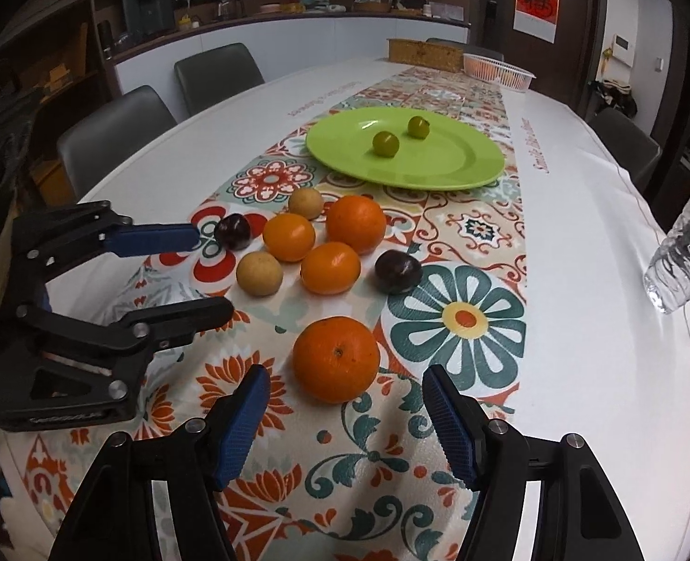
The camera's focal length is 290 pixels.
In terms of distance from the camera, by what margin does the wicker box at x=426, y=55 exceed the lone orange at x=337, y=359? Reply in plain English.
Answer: Roughly 61.1 centimeters farther from the camera.
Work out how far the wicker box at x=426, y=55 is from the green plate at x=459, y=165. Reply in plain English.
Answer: Somewhere around 80.9 centimeters.
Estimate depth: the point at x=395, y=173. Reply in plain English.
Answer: Maybe 24.8 centimeters.
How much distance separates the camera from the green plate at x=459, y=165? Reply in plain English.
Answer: Depth: 26.8 centimeters.
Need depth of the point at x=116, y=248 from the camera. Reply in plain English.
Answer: I'd estimate 12.3 centimeters.
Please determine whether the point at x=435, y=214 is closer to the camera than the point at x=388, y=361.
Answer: no
